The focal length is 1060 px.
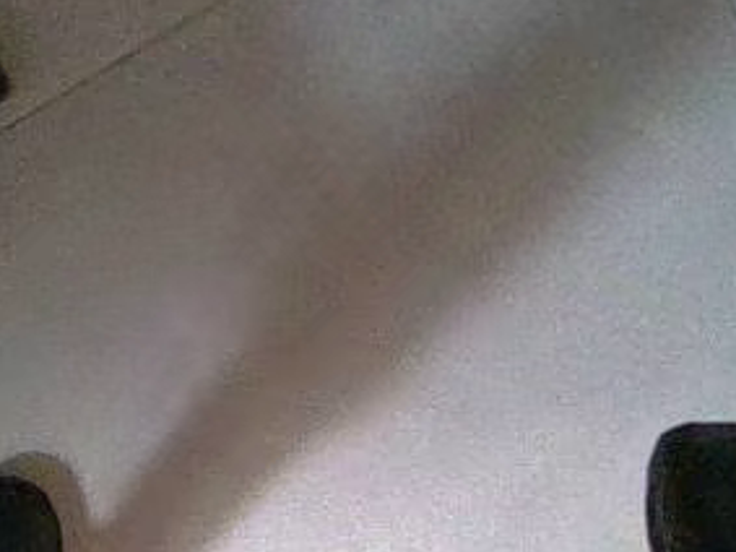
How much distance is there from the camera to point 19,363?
1.986ft

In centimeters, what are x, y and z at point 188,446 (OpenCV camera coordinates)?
(-11.0, 10.5, 63.3)

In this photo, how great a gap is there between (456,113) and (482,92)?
0.023 meters

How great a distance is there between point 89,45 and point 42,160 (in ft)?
0.245

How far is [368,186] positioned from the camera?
0.677 m

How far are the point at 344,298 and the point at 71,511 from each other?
0.215 m

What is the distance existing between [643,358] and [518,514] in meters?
0.133

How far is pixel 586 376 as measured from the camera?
710 millimetres

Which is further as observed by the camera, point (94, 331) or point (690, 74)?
point (690, 74)

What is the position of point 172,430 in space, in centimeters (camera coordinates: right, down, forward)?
(-12.0, 9.5, 63.1)

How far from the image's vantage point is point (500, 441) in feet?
2.268

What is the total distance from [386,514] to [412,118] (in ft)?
0.826

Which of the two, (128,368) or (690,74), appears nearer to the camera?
(128,368)

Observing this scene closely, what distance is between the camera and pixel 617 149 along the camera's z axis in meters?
0.730

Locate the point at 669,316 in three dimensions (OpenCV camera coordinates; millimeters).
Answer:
(197, 29, 729)

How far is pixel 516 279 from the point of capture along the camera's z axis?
70.3 centimetres

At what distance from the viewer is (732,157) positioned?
750 mm

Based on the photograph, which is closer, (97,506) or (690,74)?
(97,506)

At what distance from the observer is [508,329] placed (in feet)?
2.292

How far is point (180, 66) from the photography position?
0.645 metres

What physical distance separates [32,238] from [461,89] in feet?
0.946
